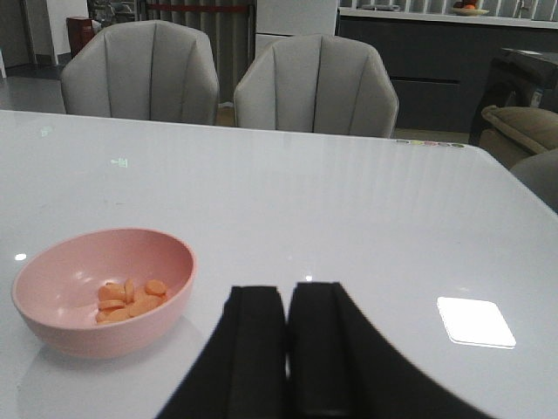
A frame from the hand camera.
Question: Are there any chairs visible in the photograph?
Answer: Yes, there are.

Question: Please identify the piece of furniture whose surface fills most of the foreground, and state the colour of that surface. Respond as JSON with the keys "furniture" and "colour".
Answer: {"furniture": "table", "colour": "white"}

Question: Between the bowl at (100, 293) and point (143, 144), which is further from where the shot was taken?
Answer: Point (143, 144)

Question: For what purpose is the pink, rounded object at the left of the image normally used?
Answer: Holding or serving food

